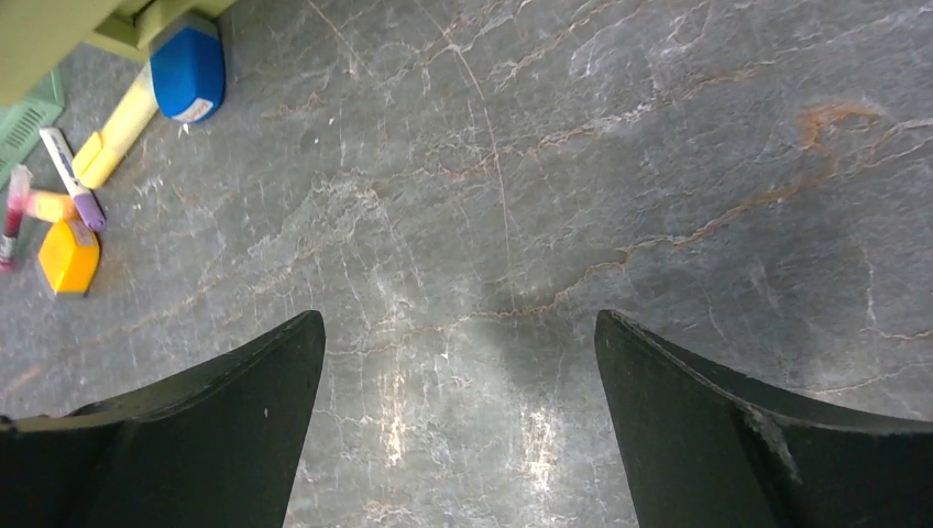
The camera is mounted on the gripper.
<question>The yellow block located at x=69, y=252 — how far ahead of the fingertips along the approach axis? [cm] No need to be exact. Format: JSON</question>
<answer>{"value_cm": 14}</answer>
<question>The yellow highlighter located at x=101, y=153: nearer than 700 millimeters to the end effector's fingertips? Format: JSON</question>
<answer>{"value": true}</answer>
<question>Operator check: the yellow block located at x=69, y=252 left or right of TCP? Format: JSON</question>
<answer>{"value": "left"}</answer>
